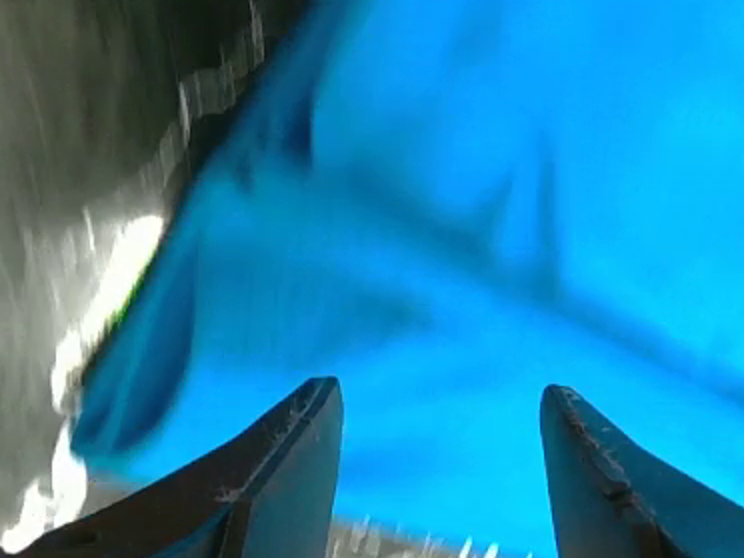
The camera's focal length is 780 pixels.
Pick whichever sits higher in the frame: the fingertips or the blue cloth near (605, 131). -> the blue cloth near (605, 131)
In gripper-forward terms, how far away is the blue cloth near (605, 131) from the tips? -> 0.083 meters
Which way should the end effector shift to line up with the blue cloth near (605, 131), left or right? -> right
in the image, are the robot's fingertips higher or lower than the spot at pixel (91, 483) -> higher
